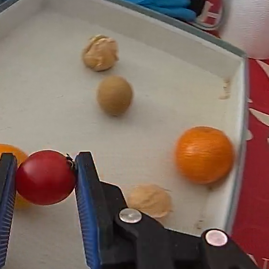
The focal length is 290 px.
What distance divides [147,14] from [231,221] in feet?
0.605

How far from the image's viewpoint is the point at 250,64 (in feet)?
0.974

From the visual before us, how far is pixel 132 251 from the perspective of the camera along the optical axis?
0.078 metres

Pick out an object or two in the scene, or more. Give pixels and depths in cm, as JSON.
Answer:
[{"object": "cherry tomato", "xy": [45, 178], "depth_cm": 10.5}]

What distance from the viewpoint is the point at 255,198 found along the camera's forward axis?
19.5 cm

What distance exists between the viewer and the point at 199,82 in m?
0.249

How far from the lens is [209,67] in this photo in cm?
25.9

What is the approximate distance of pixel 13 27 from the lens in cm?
22.5

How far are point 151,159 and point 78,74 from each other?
0.286 feet

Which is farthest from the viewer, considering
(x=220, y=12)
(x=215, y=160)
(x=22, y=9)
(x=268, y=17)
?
(x=220, y=12)

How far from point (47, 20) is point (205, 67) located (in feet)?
0.515

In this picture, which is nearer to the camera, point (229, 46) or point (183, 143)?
point (183, 143)

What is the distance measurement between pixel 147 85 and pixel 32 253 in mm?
151

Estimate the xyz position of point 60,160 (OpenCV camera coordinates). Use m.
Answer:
(-0.029, 0.010, 0.111)

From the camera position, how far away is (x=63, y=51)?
229 millimetres

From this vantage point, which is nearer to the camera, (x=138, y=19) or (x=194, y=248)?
(x=194, y=248)

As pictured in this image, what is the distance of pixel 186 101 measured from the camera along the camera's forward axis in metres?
0.231

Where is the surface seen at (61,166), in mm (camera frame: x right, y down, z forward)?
(-28, 13, 109)
